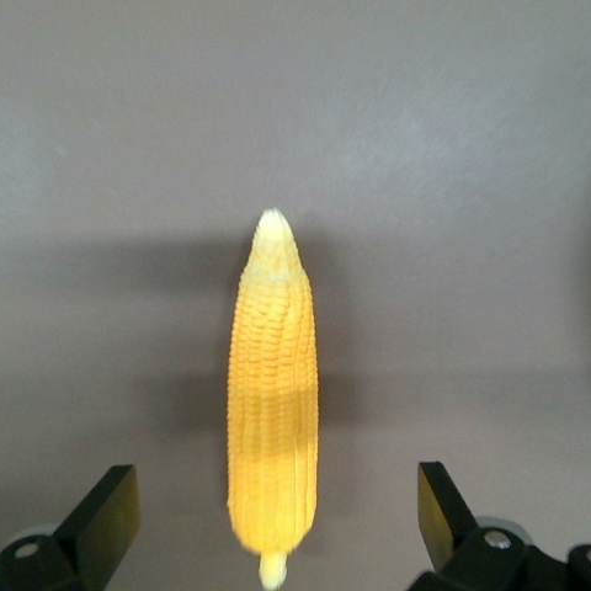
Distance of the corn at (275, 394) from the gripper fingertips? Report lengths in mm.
78
